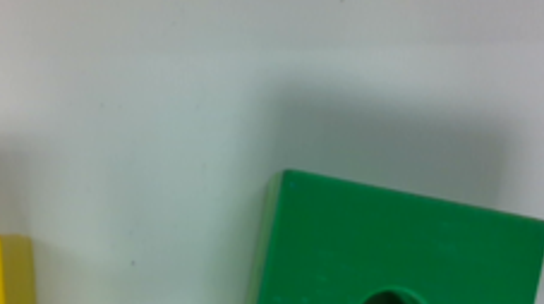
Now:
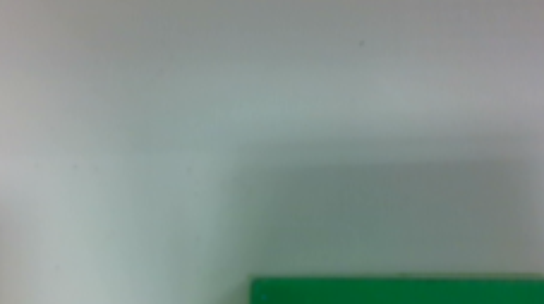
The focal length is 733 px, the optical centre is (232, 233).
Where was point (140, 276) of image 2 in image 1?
[157, 196]
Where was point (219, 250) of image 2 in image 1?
[223, 175]
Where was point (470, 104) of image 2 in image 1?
[435, 52]
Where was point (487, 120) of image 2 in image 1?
[449, 66]
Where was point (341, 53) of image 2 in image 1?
[326, 9]
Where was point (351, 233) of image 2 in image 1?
[333, 161]
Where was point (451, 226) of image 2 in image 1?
[418, 155]
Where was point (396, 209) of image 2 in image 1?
[371, 141]
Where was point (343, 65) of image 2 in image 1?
[328, 19]
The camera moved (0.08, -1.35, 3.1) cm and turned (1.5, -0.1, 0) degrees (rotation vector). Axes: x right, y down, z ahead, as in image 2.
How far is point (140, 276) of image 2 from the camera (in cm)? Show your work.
Match in image 1: (157, 196)
Lens distortion: small
Without the rotation = (157, 196) rotated by (-1.5, 0.1, 0) degrees = (158, 215)
Parallax in y = 215 - 276 = -61 px
Pixels from centre = 215 - 233 = -18 px
Depth = (focal length * move down - pixels from centre * move ahead) / parallax = (733 * (-1.35) - (-18) * 3.1) / (-61) = (-989.55 - (-55.8)) / (-61) = -933.75 / (-61) = 15.3 cm
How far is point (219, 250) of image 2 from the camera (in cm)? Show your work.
Match in image 1: (223, 175)
Lens distortion: small
Without the rotation = (223, 175) rotated by (-1.5, 0.1, 0) degrees = (224, 194)
Parallax in y = 194 - 250 = -56 px
Pixels from centre = 194 - 233 = -39 px
Depth = (focal length * move down - pixels from centre * move ahead) / parallax = (733 * (-1.35) - (-39) * 3.1) / (-56) = (-989.55 - (-120.9)) / (-56) = -868.65 / (-56) = 15.5 cm
